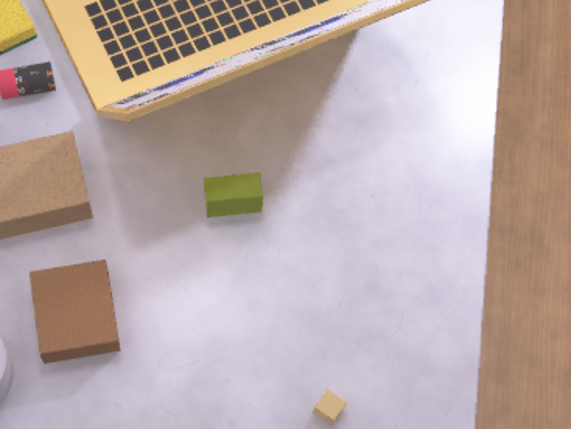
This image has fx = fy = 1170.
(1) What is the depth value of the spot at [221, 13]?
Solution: About 4.5ft from the camera.
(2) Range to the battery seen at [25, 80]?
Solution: Approximately 4.2ft.
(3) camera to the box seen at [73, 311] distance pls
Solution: I'd say 3.9ft.
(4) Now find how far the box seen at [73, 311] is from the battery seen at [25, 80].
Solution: Roughly 0.9ft in a straight line.
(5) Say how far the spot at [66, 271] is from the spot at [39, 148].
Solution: approx 0.5ft
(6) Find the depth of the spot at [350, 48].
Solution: That's 4.5ft.
